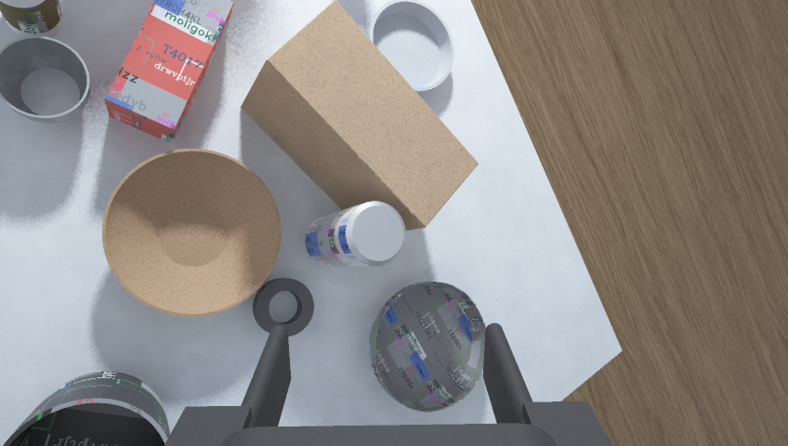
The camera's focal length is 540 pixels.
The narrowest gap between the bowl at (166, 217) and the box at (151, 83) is 0.5 inches.
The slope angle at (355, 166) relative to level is 90 deg.
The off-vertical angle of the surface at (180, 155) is 34 deg.
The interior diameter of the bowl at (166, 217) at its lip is 5.5 inches.
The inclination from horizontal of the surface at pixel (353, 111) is 0 deg.
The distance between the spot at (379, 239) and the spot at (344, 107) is 4.3 inches.
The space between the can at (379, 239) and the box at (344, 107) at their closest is 0.3 inches.
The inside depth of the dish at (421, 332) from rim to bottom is 1.0 inches.
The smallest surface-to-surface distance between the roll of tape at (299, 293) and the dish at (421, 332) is 2.5 inches.
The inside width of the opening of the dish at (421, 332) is 5.2 inches.
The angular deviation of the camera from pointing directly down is 25 deg.
